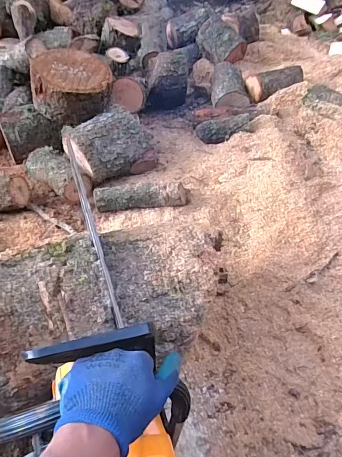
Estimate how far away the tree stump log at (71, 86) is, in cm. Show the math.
Opposite edges: (30, 80), (113, 80)
Real size ≈ 29.2 cm
Size in the image = 113 - 30 = 83 px
Focal length ≈ 350 px
Depth = focal length * real size / size in the image = 350 * 29.2 / 83 = 123.1 cm
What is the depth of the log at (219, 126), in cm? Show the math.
Opposite edges: (195, 132), (250, 120)
Real size ≈ 21.8 cm
Size in the image = sqrt((250 - 195)^2 + (132 - 120)^2) = 56 px
Depth = focal length * real size / size in the image = 350 * 21.8 / 56 = 136.2 cm
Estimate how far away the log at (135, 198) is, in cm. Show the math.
Opposite edges: (93, 200), (188, 192)
Real size ≈ 29.9 cm
Size in the image = sqrt((188 - 93)^2 + (200 - 192)^2) = 95 px
Depth = focal length * real size / size in the image = 350 * 29.9 / 95 = 110.2 cm
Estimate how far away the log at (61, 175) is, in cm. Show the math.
Opposite edges: (30, 153), (90, 196)
Real size ≈ 25.2 cm
Size in the image = sqrt((90 - 30)^2 + (196 - 153)^2) = 74 px
Depth = focal length * real size / size in the image = 350 * 25.2 / 74 = 119.2 cm
